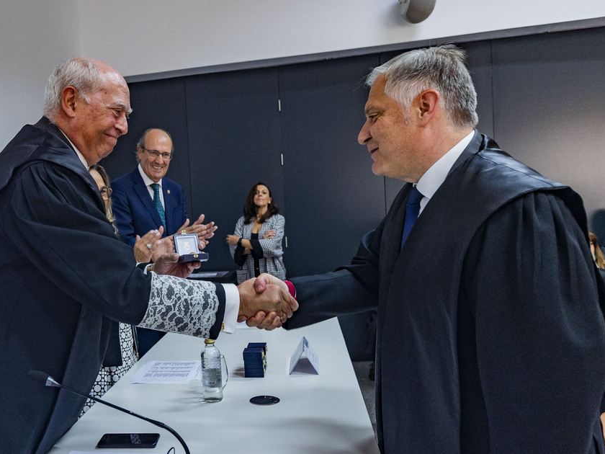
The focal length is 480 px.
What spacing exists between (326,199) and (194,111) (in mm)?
1769

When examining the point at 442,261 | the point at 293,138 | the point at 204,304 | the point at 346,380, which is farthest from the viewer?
the point at 293,138

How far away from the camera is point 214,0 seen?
4.87 m

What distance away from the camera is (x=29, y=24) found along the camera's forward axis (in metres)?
4.37

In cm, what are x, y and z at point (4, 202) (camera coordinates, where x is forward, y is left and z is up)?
(115, 72, 6)

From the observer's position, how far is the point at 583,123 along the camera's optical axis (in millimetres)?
4630

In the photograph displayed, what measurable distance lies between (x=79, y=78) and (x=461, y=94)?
3.53 ft

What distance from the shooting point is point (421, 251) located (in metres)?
1.06

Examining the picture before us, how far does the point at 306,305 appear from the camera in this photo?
1585 millimetres

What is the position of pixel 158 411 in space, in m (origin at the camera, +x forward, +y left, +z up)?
(1.49, 0.45, -0.58)

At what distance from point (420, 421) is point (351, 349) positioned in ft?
13.5

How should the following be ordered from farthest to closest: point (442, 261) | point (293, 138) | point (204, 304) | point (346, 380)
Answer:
1. point (293, 138)
2. point (346, 380)
3. point (204, 304)
4. point (442, 261)

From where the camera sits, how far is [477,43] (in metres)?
4.69

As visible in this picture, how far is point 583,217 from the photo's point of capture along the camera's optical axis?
37.8 inches

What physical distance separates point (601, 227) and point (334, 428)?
439 centimetres

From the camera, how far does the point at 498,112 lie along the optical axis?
15.5 feet

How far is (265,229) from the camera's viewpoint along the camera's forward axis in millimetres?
4736

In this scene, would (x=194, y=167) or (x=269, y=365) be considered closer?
(x=269, y=365)

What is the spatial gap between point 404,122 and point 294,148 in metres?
3.86

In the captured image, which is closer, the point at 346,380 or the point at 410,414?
the point at 410,414

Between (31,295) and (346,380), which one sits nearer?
(31,295)

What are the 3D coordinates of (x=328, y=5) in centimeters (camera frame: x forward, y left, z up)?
(464, -26, 216)

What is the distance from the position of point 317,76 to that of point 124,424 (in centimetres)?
424
